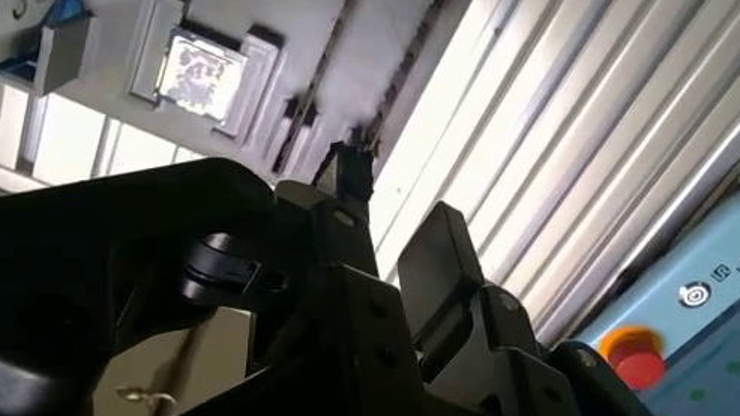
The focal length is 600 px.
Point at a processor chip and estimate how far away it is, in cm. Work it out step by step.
Location: (201, 72)
Edge pixels: (164, 63), (236, 89)
Span in the image = √((236 - 164)² + (89 - 63)²) = 77 px
True span ≈ 3.6 cm
Distance from the camera = focal length × true span / span in the image = 600 × 3.6 / 77 = 28.1 cm
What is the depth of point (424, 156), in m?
0.324
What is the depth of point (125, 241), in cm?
8.3
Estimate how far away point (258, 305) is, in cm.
10.4
